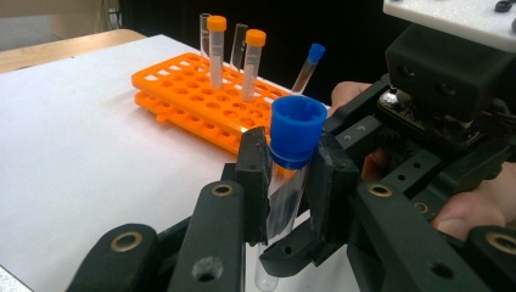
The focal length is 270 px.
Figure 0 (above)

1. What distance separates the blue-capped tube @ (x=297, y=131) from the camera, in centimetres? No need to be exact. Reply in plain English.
The distance from the camera to the blue-capped tube @ (x=297, y=131) is 8 cm.
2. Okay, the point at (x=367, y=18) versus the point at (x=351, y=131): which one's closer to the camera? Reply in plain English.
Checking the point at (x=367, y=18) against the point at (x=351, y=131), the one with less depth is the point at (x=351, y=131).
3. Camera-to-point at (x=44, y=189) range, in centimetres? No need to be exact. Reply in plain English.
Seen from the camera, the point at (x=44, y=189) lies at a depth of 23 cm.
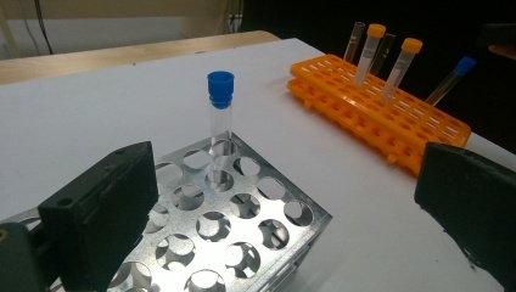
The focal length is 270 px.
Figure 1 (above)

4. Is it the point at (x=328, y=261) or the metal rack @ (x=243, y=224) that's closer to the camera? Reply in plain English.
Between the point at (x=328, y=261) and the metal rack @ (x=243, y=224), the one that comes first in depth is the metal rack @ (x=243, y=224).
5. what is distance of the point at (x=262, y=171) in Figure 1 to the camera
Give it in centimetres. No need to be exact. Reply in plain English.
The point at (x=262, y=171) in Figure 1 has a depth from the camera of 18 cm.
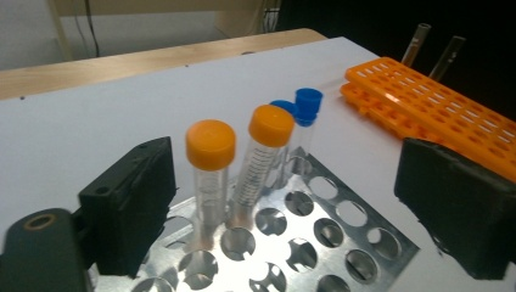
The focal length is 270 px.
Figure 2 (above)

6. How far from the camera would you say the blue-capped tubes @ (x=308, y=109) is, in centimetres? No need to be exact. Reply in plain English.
The blue-capped tubes @ (x=308, y=109) have a depth from the camera of 15 cm.
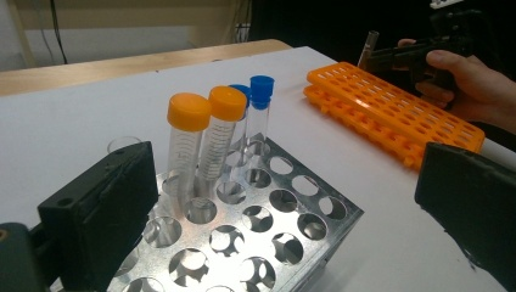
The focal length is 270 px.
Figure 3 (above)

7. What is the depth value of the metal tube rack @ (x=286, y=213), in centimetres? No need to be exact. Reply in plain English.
The metal tube rack @ (x=286, y=213) has a depth from the camera of 16 cm.
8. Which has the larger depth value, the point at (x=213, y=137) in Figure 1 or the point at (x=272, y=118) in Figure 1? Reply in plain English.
Seen from the camera, of the point at (x=213, y=137) in Figure 1 and the point at (x=272, y=118) in Figure 1 the further one is the point at (x=272, y=118) in Figure 1.
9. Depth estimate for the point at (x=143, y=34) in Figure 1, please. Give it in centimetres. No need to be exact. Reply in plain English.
The point at (x=143, y=34) in Figure 1 is at a depth of 196 cm.
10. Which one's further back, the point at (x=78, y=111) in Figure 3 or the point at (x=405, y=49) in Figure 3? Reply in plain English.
Of the point at (x=78, y=111) in Figure 3 and the point at (x=405, y=49) in Figure 3, the one sitting further away is the point at (x=405, y=49) in Figure 3.
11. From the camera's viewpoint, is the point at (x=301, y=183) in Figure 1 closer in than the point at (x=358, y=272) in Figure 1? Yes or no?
No
